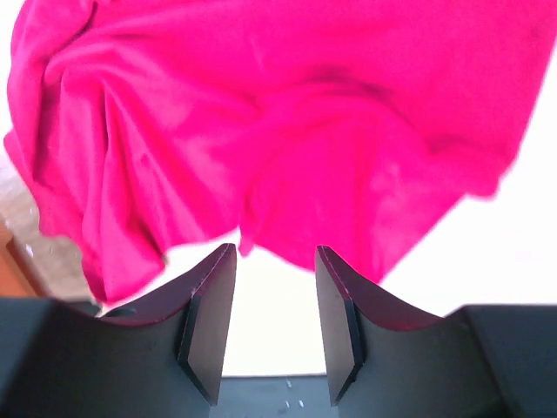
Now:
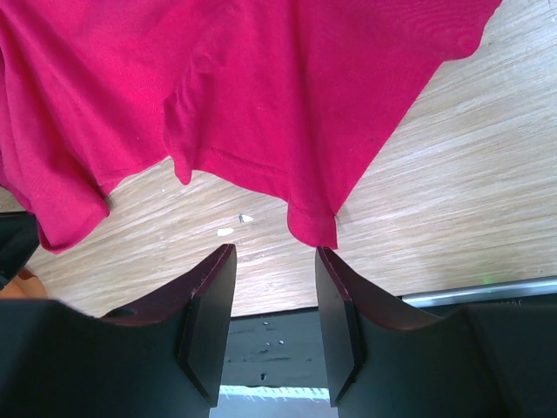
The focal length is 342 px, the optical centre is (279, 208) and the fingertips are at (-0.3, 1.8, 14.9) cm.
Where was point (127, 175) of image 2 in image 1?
[193, 245]
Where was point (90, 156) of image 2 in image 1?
[164, 226]
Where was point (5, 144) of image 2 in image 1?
[91, 208]
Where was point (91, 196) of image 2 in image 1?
[155, 257]
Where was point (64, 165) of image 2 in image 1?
[138, 230]
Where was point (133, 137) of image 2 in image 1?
[207, 216]
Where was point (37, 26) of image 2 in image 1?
[144, 123]
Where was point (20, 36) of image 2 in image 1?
[125, 124]
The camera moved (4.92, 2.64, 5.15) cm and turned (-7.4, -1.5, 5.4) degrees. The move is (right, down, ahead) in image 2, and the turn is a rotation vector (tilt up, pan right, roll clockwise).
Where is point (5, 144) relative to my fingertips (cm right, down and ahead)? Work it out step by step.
In image 1: (91, 208)
Lens distortion: small
Without the rotation = (91, 208) rotated by (7.4, 1.5, -5.4) degrees = (100, 181)
Disparity in x = 100 - 5 = 95 px
Pixels from centre = 100 - 279 = -179 px
Depth = (focal length * move right - pixels from centre * move ahead) / disparity = (342 * 4.92 - (-179) * 5.15) / 95 = (1682.64 - (-921.85)) / 95 = 2604.49 / 95 = 27.4 cm
Right of the camera ~ -22.3 cm
Down from the camera ~ -5.2 cm
Offset = (right, down, depth) - fingertips = (-22.3, -5.2, 27.4) - (-0.3, 1.8, 14.9) = (-22.0, -7.0, 12.5) cm
Between the fingers? no
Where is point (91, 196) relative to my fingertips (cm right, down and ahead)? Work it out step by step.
In image 1: (155, 257)
Lens distortion: small
Without the rotation = (155, 257) rotated by (7.4, 1.5, -5.4) degrees = (169, 223)
Disparity in x = 169 - 91 = 78 px
Pixels from centre = 169 - 279 = -110 px
Depth = (focal length * move right - pixels from centre * move ahead) / disparity = (342 * 4.92 - (-110) * 5.15) / 78 = (1682.64 - (-566.5)) / 78 = 2249.14 / 78 = 28.8 cm
Right of the camera ~ -16.0 cm
Down from the camera ~ -1.0 cm
Offset = (right, down, depth) - fingertips = (-16.0, -1.0, 28.8) - (-0.3, 1.8, 14.9) = (-15.7, -2.8, 13.9) cm
Between the fingers? no
